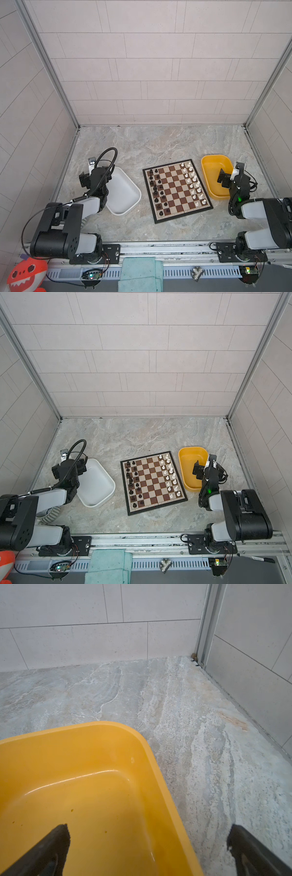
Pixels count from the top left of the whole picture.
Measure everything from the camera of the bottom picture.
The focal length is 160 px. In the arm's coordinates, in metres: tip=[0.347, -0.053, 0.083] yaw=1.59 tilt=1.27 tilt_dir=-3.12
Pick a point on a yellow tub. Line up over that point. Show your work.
Yellow tub: at (49, 760)
Spot straight below the gripper: (145, 864)
Gap right in the image ~ -0.103 m
Gap up in the image ~ 0.079 m
Image right, in the arm's axes = (cos(yaw), sin(yaw)) = (cos(1.59), sin(1.59)) = (-0.019, 1.000)
Image up, in the arm's axes = (-sin(yaw), cos(yaw)) = (-1.000, -0.019)
Move = gap right * image right + gap up * image up = -0.103 * (-0.019, 1.000) + 0.079 * (-1.000, -0.019) = (-0.077, -0.105) m
New position = tip + move = (0.347, -0.053) + (-0.077, -0.105) = (0.270, -0.158) m
Length of the move = sqrt((-0.077)**2 + (-0.105)**2) = 0.130 m
Lined up before moving (within 0.02 m)? 0.130 >= 0.02, so no
